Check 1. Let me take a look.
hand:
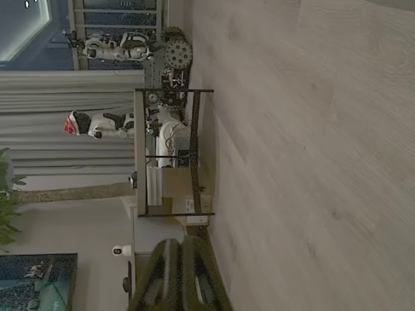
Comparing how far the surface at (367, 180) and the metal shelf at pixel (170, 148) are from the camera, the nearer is the surface at (367, 180).
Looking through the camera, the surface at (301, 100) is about 1.23 metres away.
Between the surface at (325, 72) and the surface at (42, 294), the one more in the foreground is the surface at (325, 72).
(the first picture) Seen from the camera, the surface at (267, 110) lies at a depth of 1.50 metres.
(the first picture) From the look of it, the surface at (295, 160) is 1.27 metres from the camera.
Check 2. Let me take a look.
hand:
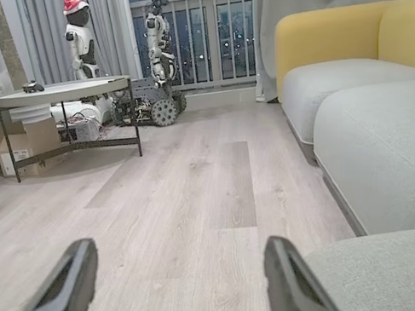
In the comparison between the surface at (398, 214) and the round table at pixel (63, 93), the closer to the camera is the surface at (398, 214).
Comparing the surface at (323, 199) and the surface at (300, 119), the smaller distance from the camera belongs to the surface at (323, 199).
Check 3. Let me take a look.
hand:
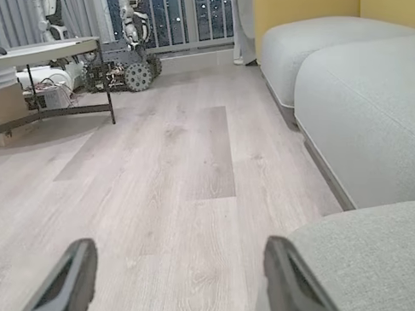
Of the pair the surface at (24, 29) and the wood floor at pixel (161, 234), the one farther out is the surface at (24, 29).
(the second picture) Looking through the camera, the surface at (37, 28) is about 3.45 metres away.
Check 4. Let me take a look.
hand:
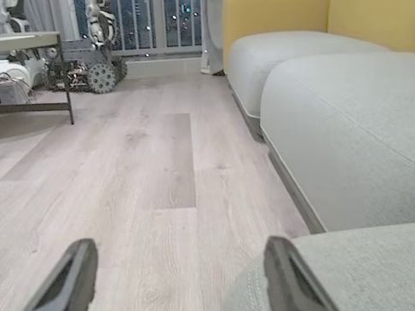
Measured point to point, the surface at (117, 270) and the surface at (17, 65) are 2.38 metres apart.
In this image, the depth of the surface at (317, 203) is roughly 0.90 metres.
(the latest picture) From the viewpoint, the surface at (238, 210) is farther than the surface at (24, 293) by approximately 0.31 metres.
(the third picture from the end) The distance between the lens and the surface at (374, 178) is 0.98 metres.
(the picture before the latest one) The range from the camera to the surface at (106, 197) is 1.41 metres.
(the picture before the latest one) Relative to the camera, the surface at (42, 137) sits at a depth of 2.22 metres.
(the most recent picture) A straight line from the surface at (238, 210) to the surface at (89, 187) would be 0.51 metres long.
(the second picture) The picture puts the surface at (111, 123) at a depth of 3.43 metres.
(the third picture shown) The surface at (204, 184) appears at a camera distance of 1.41 metres.
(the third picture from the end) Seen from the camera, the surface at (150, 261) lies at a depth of 1.24 metres.
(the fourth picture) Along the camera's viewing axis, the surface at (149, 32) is 3.58 metres out.
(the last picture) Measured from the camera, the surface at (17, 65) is 2.86 metres away.
